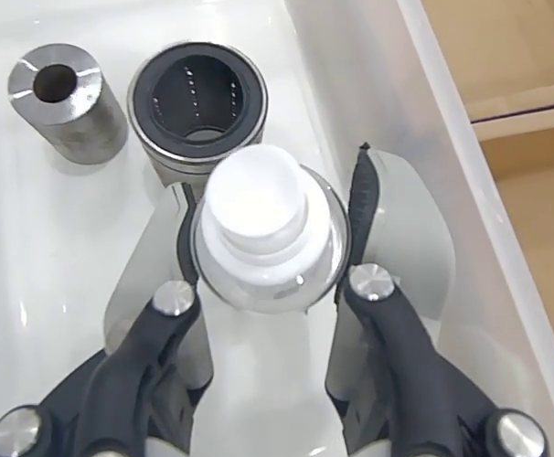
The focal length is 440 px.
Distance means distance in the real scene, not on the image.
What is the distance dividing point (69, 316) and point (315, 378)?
11.7 centimetres

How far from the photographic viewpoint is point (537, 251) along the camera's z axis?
228 millimetres

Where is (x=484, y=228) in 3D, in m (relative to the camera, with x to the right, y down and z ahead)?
(0.063, 0.000, 0.132)

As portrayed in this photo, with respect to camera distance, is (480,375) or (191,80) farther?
(191,80)

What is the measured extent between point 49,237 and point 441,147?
18.0 cm

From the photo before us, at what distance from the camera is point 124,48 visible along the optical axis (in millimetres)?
231

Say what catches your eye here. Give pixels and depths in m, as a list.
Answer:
- steel sleeve (71, 105): 0.173 m
- bin (412, 22): 0.141 m

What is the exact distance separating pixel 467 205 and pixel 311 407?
0.12 m

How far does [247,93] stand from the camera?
159 mm

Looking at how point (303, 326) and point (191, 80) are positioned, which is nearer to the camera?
point (191, 80)

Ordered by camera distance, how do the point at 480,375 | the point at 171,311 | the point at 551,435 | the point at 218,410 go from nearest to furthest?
the point at 171,311 → the point at 551,435 → the point at 480,375 → the point at 218,410

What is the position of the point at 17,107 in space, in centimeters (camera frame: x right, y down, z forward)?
(-10.4, -4.8, 17.0)

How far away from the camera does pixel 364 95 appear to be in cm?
18.7

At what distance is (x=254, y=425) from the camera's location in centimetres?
20.5

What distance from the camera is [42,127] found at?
0.569ft

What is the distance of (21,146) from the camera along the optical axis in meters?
0.22

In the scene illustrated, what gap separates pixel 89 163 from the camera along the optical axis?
21.6 centimetres

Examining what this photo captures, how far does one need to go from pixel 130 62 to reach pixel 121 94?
2.0 centimetres
